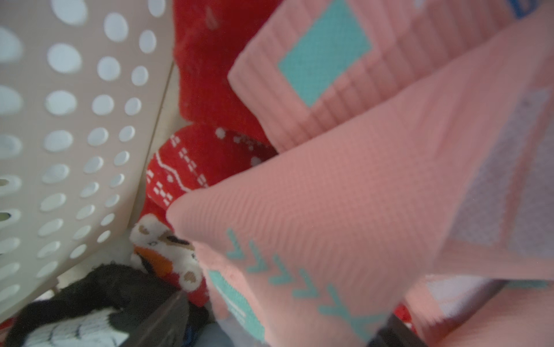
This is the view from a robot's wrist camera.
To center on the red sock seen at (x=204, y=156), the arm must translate left.
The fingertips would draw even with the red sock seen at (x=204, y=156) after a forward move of 3.4 centimetres.
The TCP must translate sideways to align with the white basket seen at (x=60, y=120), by 8.3 centimetres to the left.
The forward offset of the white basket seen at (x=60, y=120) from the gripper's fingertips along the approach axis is 1.4 centimetres.
